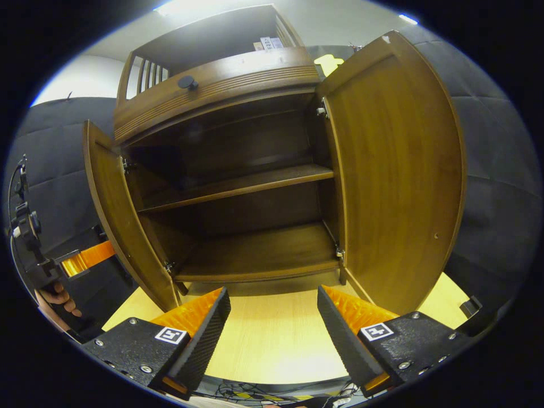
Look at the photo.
The distance of the surface at (309, 154) from the surface at (375, 157) is about 20 inches.
The distance of the brown wooden double-door shoe cabinet near (225, 102) from the pale wooden worktop near (270, 334) is about 25 inches.
The distance of the surface at (175, 261) from the surface at (220, 205) is about 13 inches.
The distance of the surface at (160, 222) from the surface at (207, 132) is about 17 inches.
Of the surface at (309, 154) and the brown wooden double-door shoe cabinet near (225, 102), the more distant from the viewpoint is the surface at (309, 154).
From the camera, the surface at (207, 132) is more distant than the pale wooden worktop near (270, 334) by 12 inches.
